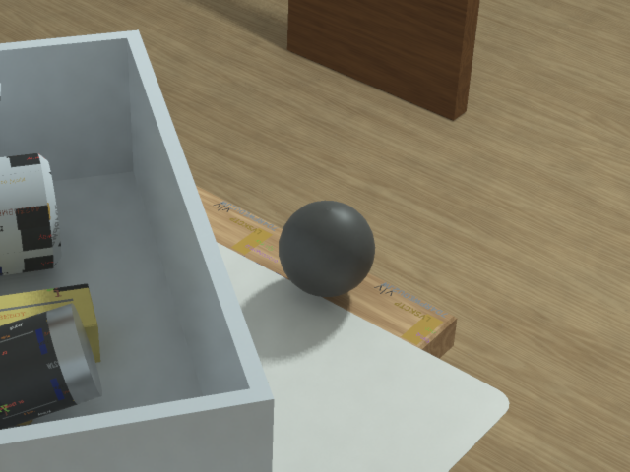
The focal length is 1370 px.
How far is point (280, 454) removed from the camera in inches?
32.88

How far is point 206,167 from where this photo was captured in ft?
7.878

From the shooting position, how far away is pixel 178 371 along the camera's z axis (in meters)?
0.887

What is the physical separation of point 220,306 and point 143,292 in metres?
0.202

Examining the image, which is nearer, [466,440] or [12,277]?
[466,440]

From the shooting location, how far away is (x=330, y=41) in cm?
265.5

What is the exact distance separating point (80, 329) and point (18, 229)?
0.422 feet

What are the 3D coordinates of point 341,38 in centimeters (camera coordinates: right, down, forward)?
(5.0, -37.8, 263.4)

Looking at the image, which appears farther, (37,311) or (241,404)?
(37,311)

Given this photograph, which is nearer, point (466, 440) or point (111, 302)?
point (466, 440)

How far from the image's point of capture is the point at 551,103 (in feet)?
8.594

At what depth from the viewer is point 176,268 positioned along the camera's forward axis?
90.8 cm

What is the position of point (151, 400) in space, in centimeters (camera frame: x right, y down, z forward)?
(-10.3, 10.4, 86.4)

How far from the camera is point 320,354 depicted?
0.910m

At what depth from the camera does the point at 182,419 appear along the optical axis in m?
0.692

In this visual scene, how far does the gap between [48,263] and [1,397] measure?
169 millimetres

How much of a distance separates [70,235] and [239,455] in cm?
33.2
